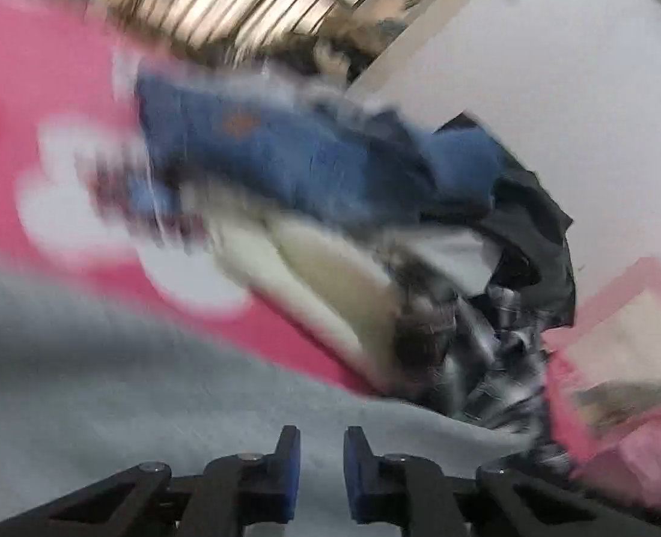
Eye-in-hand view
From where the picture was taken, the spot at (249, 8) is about 260 cm away.
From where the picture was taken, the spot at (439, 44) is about 156 cm away.
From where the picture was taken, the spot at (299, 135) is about 46 cm away.
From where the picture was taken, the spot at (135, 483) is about 8 cm away.
